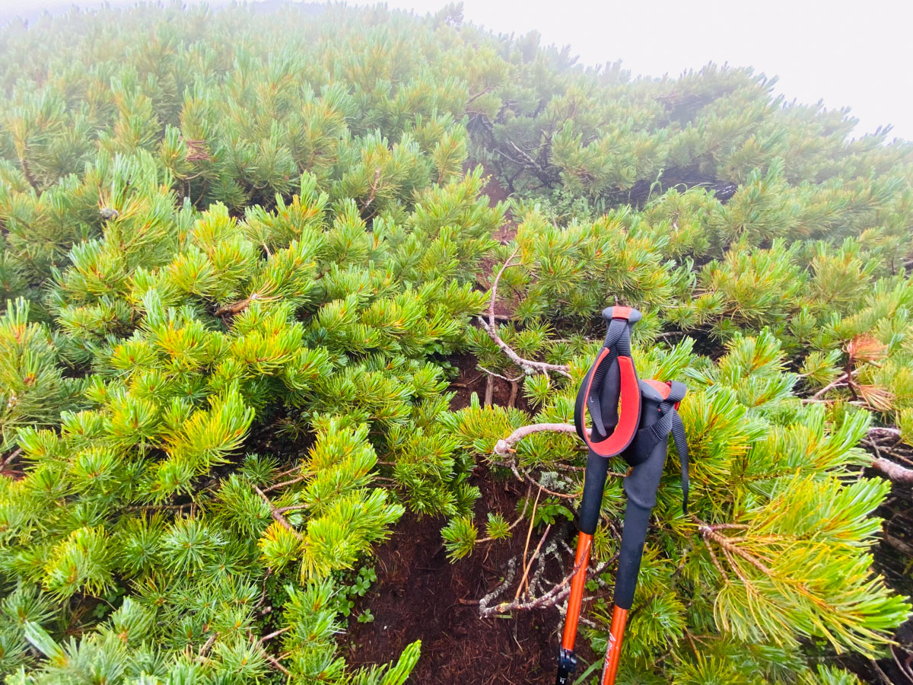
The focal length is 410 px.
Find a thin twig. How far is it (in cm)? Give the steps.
Pixel: (504, 345)
Edge pixels: (491, 283), (535, 371)
Span in pixels = sqrt((535 - 491)^2 + (371 - 283)^2) = 98 px
Physical span ≈ 19.3 cm
Distance from the camera = focal length * physical span / span in pixels = 410 * 19.3 / 98 = 80.7 cm
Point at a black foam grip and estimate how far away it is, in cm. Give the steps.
Pixel: (638, 508)
Edge pixels: (621, 607), (656, 403)
Span in pixels = sqrt((656 - 621)^2 + (607 - 403)^2) = 207 px
Physical span ≈ 23.8 cm
Distance from the camera = focal length * physical span / span in pixels = 410 * 23.8 / 207 = 47.1 cm
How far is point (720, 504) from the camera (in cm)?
46.9
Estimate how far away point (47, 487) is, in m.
0.481
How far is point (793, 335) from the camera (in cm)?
94.4
